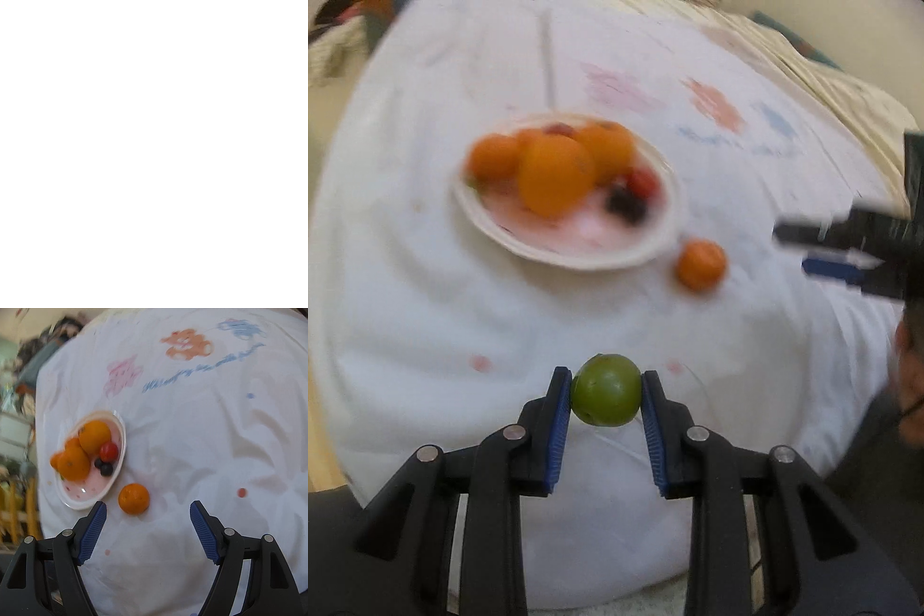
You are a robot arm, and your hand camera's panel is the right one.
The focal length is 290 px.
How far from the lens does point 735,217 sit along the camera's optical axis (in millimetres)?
290

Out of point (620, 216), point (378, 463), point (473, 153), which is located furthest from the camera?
point (620, 216)

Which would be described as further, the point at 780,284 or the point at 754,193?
the point at 754,193

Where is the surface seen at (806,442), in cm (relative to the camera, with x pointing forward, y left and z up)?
(20.9, -17.9, -12.5)

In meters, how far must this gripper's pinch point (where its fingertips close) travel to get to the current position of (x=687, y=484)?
0.07

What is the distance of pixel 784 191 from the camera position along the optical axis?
0.33 meters

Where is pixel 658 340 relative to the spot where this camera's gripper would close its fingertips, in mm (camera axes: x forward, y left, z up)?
(79, -36, 9)

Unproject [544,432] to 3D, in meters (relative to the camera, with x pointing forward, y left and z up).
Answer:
(0.078, 0.020, -0.036)

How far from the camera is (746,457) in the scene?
7.0 cm

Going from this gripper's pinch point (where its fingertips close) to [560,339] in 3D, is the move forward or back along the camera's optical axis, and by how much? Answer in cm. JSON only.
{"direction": "forward", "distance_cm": 6.1}

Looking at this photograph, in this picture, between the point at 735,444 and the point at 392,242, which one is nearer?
the point at 392,242

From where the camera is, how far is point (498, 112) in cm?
25.1

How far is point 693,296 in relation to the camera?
0.24 metres

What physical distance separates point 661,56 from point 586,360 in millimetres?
576

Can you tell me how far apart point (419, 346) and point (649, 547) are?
0.672 feet

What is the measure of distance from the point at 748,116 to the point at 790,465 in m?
0.54

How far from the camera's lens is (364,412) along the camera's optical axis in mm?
125

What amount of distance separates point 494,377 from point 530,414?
3.65 inches

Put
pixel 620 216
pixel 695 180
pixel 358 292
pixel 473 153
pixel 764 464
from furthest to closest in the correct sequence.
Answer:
pixel 695 180 > pixel 620 216 > pixel 473 153 > pixel 358 292 > pixel 764 464

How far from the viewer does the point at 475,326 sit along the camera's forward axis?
0.17 meters

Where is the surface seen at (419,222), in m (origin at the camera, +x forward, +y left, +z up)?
(0.171, 0.143, 0.062)

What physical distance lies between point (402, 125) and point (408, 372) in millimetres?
230

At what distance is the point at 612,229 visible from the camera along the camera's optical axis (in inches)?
9.61

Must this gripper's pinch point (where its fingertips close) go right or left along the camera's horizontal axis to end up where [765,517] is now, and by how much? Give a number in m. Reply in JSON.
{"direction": "right", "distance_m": 0.045}

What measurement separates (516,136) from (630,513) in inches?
12.07

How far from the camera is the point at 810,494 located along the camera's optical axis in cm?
5.0

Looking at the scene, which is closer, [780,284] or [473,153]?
[473,153]
